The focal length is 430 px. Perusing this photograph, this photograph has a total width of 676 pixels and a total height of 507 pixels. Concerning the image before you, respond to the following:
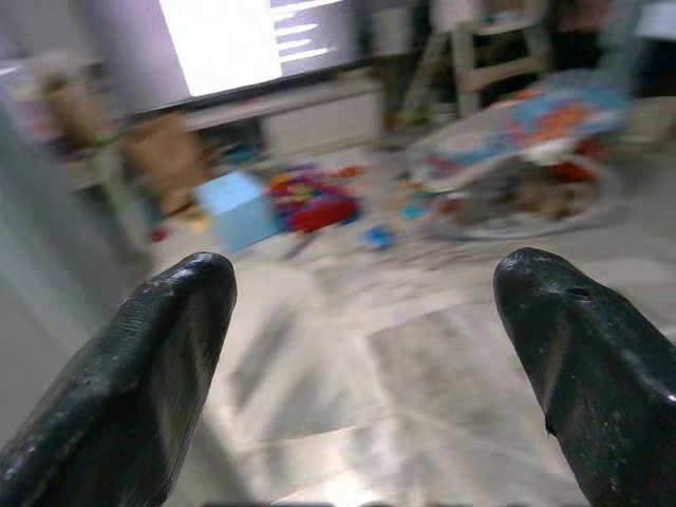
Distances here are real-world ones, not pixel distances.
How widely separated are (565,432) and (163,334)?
70 millimetres

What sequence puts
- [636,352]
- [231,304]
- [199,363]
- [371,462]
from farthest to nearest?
[371,462] → [231,304] → [199,363] → [636,352]

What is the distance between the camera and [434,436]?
912 millimetres

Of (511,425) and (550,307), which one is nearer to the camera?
(550,307)

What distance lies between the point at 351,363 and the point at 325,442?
8.25 inches

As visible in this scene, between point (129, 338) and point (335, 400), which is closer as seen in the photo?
point (129, 338)

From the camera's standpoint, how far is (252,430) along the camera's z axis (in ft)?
3.227

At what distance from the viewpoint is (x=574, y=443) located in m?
0.072

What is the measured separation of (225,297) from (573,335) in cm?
6.9

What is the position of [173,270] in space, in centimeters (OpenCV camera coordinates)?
(-3.2, 0.4, 8.4)

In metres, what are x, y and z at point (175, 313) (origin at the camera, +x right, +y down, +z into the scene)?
(-0.027, 0.010, 0.071)

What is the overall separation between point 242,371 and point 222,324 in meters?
1.088

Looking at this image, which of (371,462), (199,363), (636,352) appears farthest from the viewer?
(371,462)

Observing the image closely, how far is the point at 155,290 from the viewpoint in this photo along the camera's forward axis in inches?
2.94

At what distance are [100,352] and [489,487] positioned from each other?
3.080 ft

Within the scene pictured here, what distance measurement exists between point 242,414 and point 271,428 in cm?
8.6

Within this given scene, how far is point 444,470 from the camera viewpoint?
859 mm

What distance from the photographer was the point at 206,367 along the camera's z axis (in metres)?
0.086

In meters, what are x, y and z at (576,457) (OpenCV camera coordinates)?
(0.040, 0.035, 0.072)

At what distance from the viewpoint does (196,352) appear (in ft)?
0.261

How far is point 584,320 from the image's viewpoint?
0.068 m

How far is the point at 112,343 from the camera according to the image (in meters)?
0.062

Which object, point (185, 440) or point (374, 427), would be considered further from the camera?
point (374, 427)
